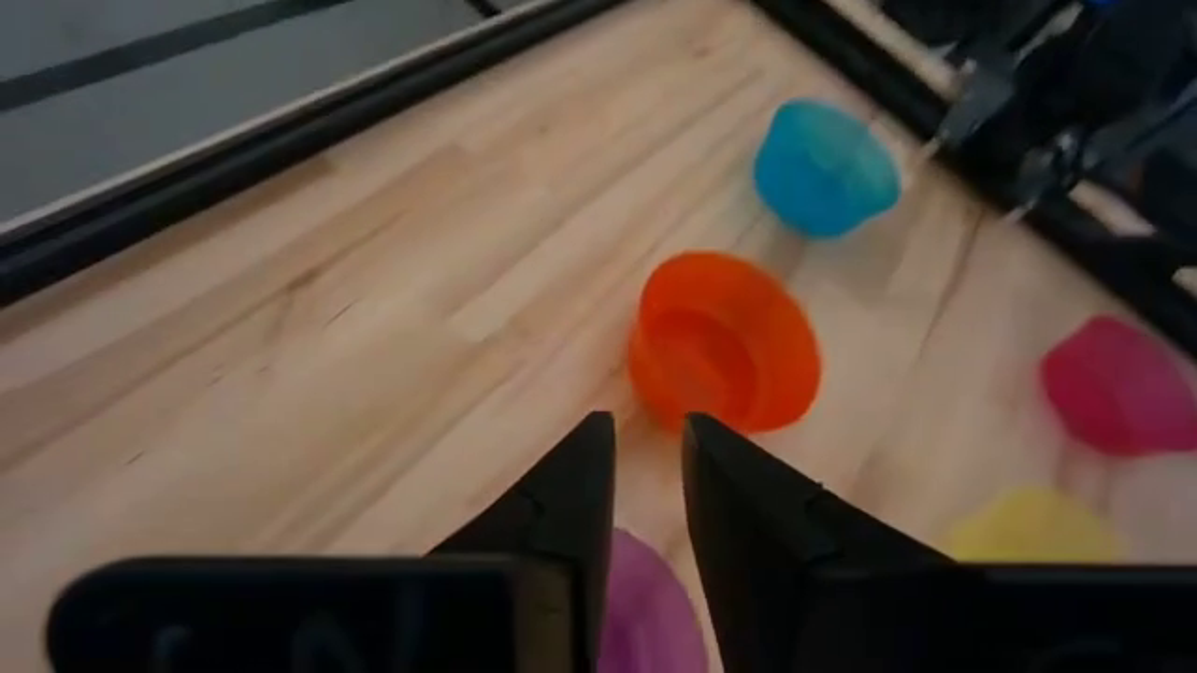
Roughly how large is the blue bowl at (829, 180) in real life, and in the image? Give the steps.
True span ~ 10.8 cm
Edge pixels: (773, 118), (865, 219)
Span in pixels = sqrt((865 - 773)**2 + (219 - 118)**2) = 137 px
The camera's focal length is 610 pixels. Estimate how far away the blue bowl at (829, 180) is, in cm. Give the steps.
Distance = focal length * true span / span in pixels = 610 * 10.8 / 137 = 48.1 cm
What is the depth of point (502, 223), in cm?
38.8
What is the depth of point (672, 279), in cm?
37.2
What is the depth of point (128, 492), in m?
0.251
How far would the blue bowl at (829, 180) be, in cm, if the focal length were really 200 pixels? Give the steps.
Distance = focal length * true span / span in pixels = 200 * 10.8 / 137 = 15.8 cm
